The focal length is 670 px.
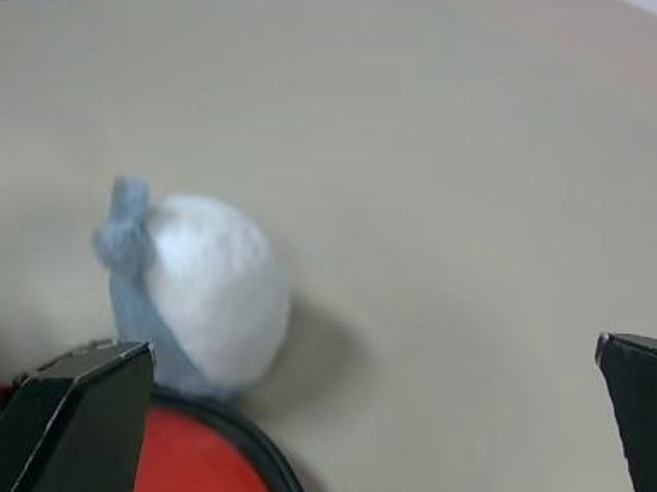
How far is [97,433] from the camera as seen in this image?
0.247ft

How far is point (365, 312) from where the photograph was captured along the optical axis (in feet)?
1.004

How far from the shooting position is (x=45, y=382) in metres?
0.074

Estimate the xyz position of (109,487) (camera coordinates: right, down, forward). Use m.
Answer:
(-0.026, 0.029, 0.078)

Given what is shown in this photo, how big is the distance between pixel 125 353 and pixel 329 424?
0.567ft

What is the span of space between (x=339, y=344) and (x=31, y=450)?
228 millimetres

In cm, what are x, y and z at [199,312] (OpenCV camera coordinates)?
(-4.5, 2.4, 23.6)

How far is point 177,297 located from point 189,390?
0.040 m

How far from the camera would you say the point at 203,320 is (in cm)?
23.7

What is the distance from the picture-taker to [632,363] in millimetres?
95

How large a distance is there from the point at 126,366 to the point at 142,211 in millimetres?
163

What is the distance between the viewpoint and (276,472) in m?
0.229

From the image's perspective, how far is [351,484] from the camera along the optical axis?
232 mm

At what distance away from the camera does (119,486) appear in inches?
3.24

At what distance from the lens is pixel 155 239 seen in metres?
0.239

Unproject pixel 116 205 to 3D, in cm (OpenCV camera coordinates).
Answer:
(-7.7, -1.5, 24.3)
